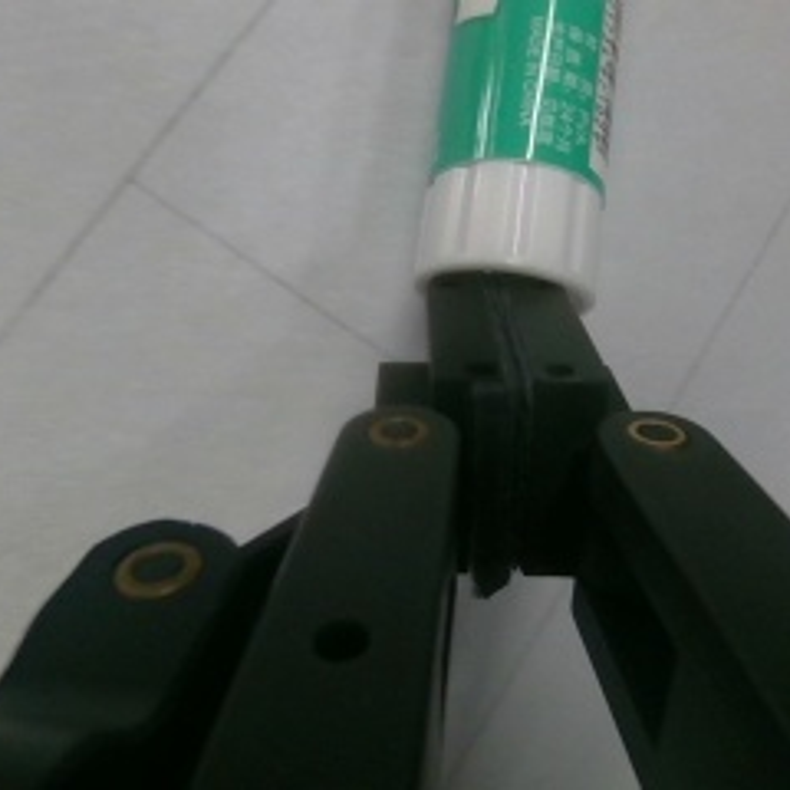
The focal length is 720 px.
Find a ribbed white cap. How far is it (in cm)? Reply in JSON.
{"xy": [511, 212], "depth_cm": 9.4}
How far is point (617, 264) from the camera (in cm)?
12.0
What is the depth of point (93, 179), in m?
0.11
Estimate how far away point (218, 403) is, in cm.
10.8
